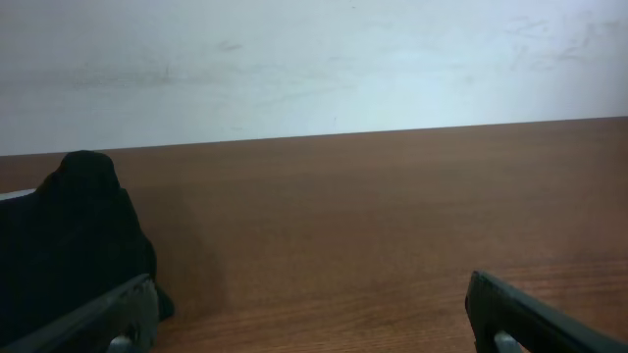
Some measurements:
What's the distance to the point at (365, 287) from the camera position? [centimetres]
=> 31.0
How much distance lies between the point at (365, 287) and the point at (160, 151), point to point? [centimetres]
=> 45.2
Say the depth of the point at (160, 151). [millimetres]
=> 576
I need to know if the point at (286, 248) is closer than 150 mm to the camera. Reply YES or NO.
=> NO
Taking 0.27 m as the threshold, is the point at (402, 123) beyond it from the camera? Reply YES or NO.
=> YES
